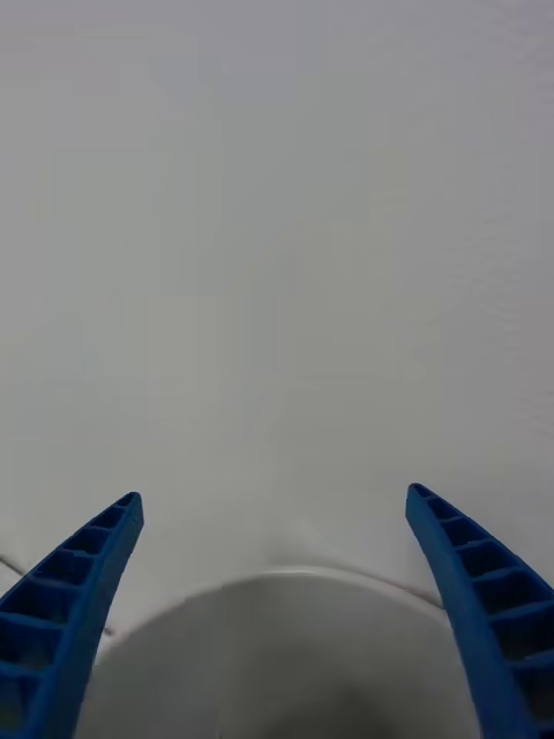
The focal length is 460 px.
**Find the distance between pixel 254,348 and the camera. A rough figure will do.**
Roughly 211 millimetres from the viewpoint.

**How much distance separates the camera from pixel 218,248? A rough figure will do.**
The depth is 204 millimetres.

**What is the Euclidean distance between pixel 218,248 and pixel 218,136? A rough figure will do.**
Around 45 millimetres, point to point.

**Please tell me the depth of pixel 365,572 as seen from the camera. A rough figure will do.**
It's roughly 226 millimetres from the lens.

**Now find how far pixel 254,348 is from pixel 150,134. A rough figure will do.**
It comes to 107 millimetres.

